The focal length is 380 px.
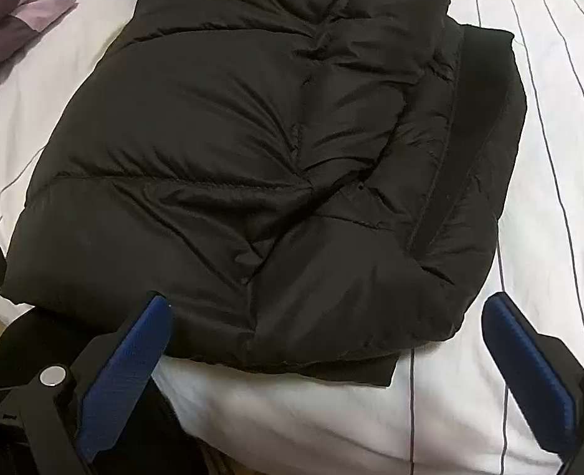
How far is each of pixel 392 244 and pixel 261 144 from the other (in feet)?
0.26

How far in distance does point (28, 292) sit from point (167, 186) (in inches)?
4.73

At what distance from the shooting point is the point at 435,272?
0.18 m

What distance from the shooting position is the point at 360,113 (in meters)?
0.19

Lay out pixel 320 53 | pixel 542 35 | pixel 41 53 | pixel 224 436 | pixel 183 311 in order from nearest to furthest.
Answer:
pixel 183 311 < pixel 320 53 < pixel 224 436 < pixel 542 35 < pixel 41 53

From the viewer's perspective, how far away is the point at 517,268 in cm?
21.3

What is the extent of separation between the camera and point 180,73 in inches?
7.44

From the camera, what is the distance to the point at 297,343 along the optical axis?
16.3 cm

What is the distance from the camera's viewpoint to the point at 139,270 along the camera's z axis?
0.16 meters

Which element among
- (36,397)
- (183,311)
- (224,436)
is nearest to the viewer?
(36,397)

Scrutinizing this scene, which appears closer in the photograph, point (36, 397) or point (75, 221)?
point (36, 397)

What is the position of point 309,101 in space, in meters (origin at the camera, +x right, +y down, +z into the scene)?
(0.008, -0.070, 0.190)

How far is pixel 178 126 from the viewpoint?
17.2 cm

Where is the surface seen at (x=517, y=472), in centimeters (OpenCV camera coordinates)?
(13.5, 15.5, 17.9)

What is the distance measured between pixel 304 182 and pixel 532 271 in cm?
15.6

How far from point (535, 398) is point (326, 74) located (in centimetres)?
17.7

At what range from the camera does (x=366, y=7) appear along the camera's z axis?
19.3 centimetres

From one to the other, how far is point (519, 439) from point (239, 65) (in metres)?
0.27

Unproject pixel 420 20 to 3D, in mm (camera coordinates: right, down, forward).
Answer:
(79, -134, 203)

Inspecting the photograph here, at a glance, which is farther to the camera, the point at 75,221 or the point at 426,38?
the point at 426,38

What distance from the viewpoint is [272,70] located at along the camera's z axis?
0.648ft

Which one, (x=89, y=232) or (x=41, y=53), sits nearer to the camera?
(x=89, y=232)

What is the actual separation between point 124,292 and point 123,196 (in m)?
0.04
